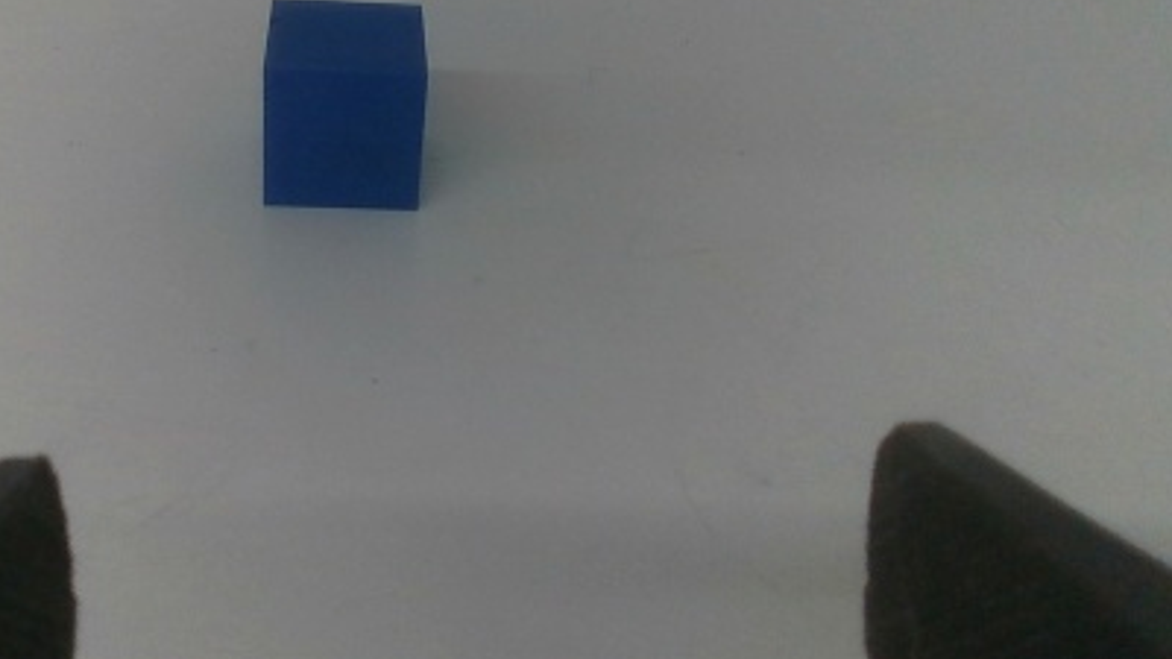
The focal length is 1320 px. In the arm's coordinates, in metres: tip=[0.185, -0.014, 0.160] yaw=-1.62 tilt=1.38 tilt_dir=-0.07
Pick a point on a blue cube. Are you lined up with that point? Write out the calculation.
Blue cube: at (347, 103)
Going straight down, the gripper lands: below the picture
Error right in the picture ≈ -0.022 m
Error up in the picture ≈ 0.281 m
Picture right, in the arm's axes = (cos(yaw), sin(yaw)) = (cos(-1.62), sin(-1.62)) = (-0.049, -0.999)
Picture up, in the arm's axes = (-sin(yaw), cos(yaw)) = (0.999, -0.049)
Move = error right × picture right + error up × picture up = -0.022 × (-0.049, -0.999) + 0.281 × (0.999, -0.049) = (0.282, 0.008) m
Target = tip + move = (0.185, -0.014) + (0.282, 0.008) = (0.467, -0.006) m
Length of the move = √(0.282² + 0.008²) = 0.282 m
Lined up (within 0.02 m)? 0.282 ≥ 0.02, so no
